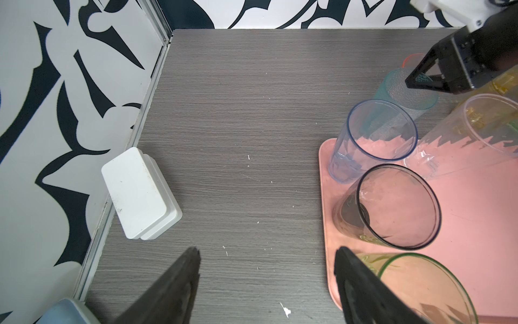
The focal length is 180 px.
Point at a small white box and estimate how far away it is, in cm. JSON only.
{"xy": [143, 198], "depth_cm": 29.0}
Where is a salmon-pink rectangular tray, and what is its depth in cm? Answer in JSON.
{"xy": [475, 243], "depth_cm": 29.7}
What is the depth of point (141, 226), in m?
0.275
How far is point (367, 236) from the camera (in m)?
0.205
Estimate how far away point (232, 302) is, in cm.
28.1
